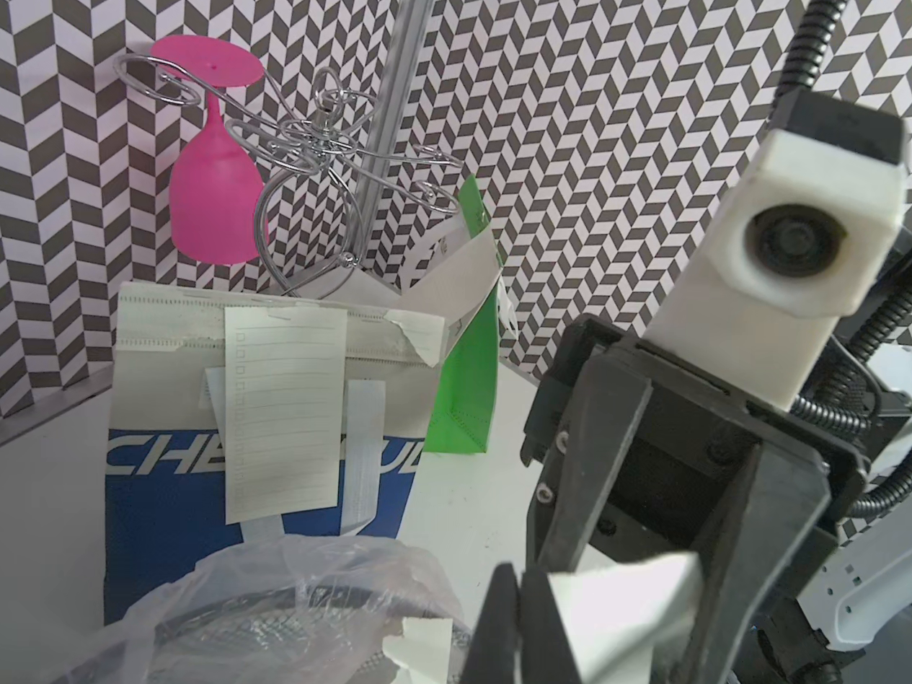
**If I'm looking through this camera, how far away is the thin white receipt strip at pixel (285, 345)? Report lengths in centimeters. Answer in JSON.**
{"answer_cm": 29.7}

**Sanity check: how long is the thin white receipt strip at pixel (285, 345) really? Report lengths in centimeters. Answer in JSON.**
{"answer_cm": 13.0}

